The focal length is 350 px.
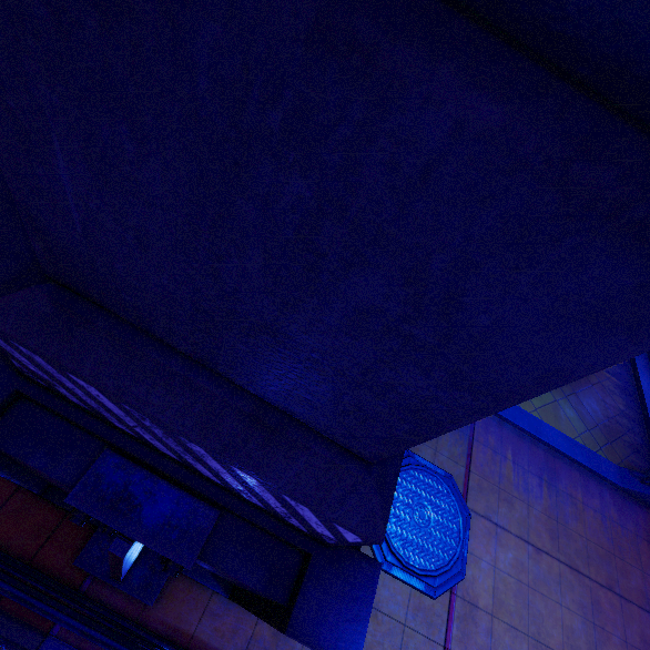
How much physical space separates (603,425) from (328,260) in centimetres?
1118

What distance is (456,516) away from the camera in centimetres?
651

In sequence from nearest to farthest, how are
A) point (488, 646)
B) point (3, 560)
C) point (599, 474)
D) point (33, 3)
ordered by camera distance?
point (33, 3)
point (3, 560)
point (488, 646)
point (599, 474)

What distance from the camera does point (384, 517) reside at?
235 cm

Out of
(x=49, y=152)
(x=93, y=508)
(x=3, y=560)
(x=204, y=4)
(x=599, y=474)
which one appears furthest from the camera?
(x=599, y=474)

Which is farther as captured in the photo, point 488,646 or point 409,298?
point 488,646

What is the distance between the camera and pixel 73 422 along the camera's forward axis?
9.34 feet

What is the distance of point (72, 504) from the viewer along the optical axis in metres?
2.66

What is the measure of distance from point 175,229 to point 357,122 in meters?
0.77

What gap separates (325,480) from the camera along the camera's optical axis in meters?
2.20

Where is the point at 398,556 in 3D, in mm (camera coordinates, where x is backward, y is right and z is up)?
(-5777, 1159, -3656)

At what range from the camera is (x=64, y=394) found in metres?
2.71

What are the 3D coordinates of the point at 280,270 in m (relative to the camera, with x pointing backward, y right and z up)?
(-1.20, -0.15, 0.19)

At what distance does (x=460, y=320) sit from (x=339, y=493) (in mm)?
1588

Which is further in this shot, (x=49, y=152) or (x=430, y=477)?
(x=430, y=477)

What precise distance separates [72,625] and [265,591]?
196 centimetres

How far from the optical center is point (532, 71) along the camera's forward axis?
64cm

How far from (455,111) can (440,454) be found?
7.40 meters

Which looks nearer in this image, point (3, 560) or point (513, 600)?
point (3, 560)

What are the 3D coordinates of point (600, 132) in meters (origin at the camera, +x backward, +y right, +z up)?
(-0.67, 0.51, 0.36)

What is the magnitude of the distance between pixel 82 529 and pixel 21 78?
5.37m

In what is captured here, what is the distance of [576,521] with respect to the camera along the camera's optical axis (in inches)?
299

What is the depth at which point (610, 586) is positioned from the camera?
7.13 metres
